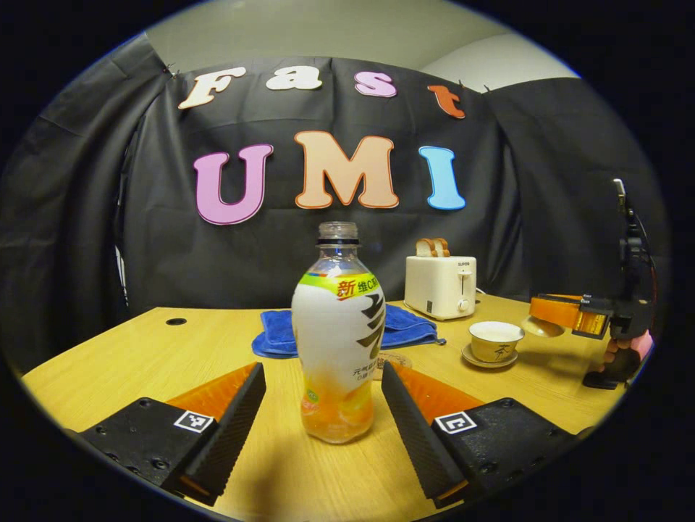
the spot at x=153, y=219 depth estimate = 56.8 cm
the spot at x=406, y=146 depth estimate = 82.9 cm
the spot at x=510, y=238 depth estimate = 92.1 cm
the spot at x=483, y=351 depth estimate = 25.6 cm
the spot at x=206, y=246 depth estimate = 67.5 cm
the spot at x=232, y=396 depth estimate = 8.8 cm
